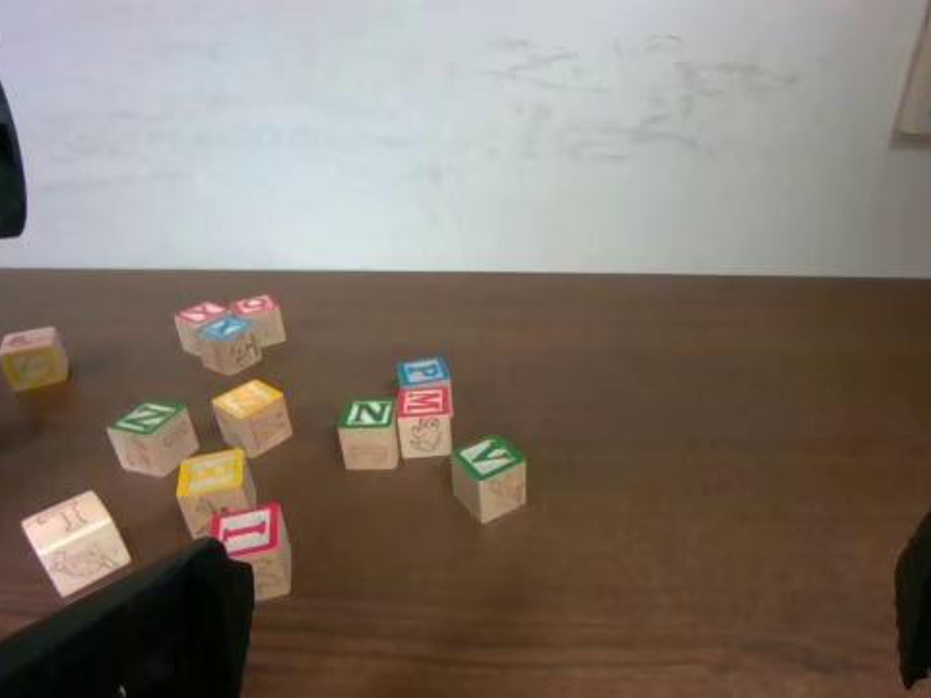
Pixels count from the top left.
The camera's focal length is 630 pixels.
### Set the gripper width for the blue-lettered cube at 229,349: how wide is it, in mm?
42 millimeters, roughly.

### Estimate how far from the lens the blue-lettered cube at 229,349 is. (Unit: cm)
The depth is 45.0 centimeters.

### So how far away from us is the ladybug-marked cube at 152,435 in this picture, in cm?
Its depth is about 34.7 centimeters.

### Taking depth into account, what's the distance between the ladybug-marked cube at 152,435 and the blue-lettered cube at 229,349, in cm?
Around 11.3 centimeters.

